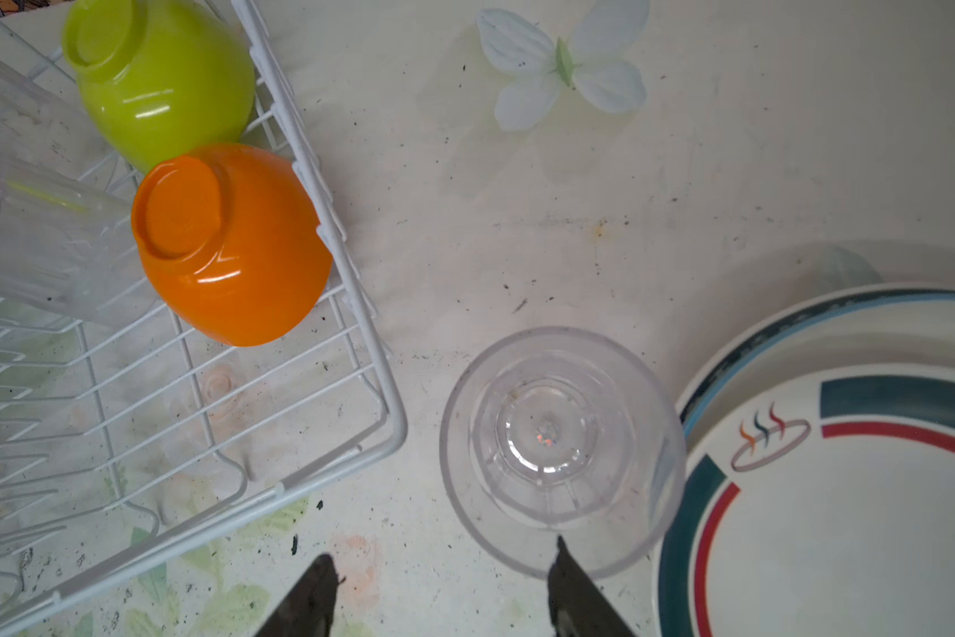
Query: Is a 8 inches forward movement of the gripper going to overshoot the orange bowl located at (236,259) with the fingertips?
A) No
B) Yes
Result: B
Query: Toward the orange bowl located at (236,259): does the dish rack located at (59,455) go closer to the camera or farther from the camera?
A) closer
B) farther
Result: A
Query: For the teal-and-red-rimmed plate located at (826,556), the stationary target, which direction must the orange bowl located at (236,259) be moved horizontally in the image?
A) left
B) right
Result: B
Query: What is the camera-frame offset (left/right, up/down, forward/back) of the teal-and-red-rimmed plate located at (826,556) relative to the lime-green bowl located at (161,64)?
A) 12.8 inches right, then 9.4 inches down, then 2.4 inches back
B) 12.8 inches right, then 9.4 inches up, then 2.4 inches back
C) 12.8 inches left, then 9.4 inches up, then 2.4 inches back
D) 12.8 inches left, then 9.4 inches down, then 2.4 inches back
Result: A
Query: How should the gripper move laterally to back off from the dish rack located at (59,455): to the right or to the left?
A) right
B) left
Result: A
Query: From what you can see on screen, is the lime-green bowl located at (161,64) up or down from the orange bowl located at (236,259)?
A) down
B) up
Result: B
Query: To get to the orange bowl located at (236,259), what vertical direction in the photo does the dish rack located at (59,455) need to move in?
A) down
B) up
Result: B
